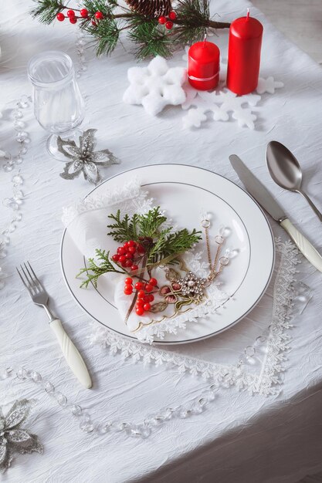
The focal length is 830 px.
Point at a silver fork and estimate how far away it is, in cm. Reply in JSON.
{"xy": [55, 325], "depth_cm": 101.2}
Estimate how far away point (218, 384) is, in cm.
96.4
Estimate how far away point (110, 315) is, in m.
1.007
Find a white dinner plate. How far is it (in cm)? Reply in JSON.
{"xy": [186, 212], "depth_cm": 110.8}
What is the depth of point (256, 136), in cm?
119.7
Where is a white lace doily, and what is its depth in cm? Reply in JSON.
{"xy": [244, 363], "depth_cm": 97.9}
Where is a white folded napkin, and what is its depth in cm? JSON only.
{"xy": [96, 237], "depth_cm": 105.7}
